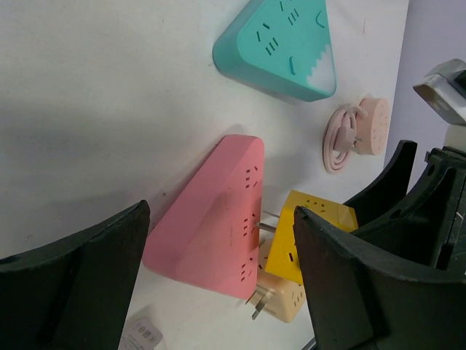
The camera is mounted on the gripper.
Going left to right through the image, is the yellow plug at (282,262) the first of the pink triangular power strip and the yellow plug you would count?
=> no
Suppose someone rolled the pink triangular power strip directly at the yellow plug. Would it head toward the right or left of the photo?
=> right
